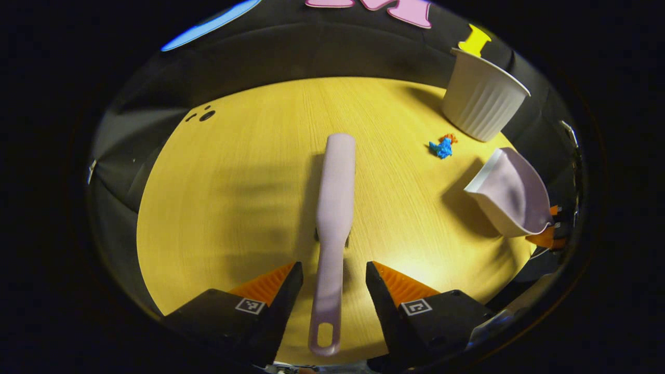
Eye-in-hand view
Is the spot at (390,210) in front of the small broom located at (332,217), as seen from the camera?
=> No
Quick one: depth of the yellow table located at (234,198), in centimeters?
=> 20.6 centimetres
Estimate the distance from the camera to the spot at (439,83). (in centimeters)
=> 41.9 centimetres
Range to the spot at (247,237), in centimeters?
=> 18.1 centimetres
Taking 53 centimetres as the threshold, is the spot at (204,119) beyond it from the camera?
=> No
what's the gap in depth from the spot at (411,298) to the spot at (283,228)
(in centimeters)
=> 11.7 centimetres
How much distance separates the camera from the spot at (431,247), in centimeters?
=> 17.5 centimetres
